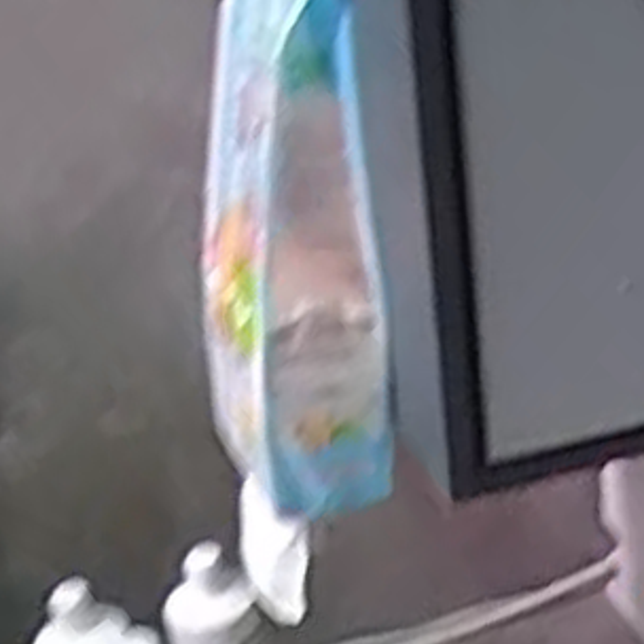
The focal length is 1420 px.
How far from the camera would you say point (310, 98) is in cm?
88.5

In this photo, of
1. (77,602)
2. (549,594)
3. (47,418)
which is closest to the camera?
(77,602)

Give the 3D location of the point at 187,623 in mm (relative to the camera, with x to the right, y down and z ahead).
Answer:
(-106, 238, 1110)

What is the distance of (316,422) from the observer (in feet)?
3.091

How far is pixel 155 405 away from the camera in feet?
4.627

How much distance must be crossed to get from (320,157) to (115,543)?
0.640 meters

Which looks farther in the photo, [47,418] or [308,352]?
[47,418]

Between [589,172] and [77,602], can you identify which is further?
[77,602]

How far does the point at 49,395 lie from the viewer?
131.6cm

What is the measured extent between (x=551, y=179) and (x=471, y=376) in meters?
0.123

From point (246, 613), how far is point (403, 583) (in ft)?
1.047

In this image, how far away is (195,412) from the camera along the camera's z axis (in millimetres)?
1442

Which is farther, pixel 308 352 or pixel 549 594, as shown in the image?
pixel 549 594

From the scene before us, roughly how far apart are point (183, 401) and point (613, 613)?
1.614 ft

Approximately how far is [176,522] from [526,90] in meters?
0.804

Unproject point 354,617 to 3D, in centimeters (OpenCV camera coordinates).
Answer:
(3.2, 29.4, 139.5)

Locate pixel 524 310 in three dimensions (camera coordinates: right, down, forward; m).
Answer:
(0.117, -0.007, 0.821)

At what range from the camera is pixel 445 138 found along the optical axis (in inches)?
30.18

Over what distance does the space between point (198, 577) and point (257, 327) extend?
30.0 centimetres

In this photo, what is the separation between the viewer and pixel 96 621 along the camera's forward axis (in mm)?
1151

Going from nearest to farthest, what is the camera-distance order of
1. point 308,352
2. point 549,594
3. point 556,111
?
1. point 556,111
2. point 308,352
3. point 549,594

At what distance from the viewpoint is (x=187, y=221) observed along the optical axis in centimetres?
131.4

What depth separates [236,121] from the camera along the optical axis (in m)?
0.975
